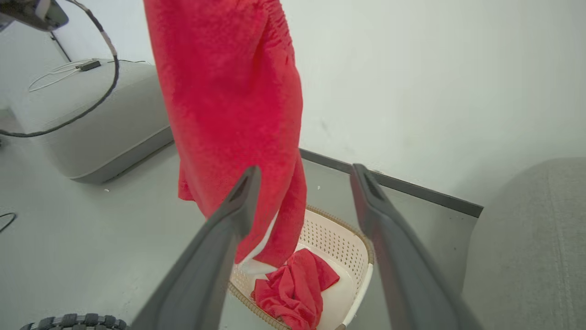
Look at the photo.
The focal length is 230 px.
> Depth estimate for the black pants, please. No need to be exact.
No black pants in view, so I can't say.
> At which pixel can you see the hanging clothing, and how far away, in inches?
(x=228, y=91), 5 in
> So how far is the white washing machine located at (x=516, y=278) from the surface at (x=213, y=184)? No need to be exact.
I'd need a view that shows the white washing machine, and this one doesn't.
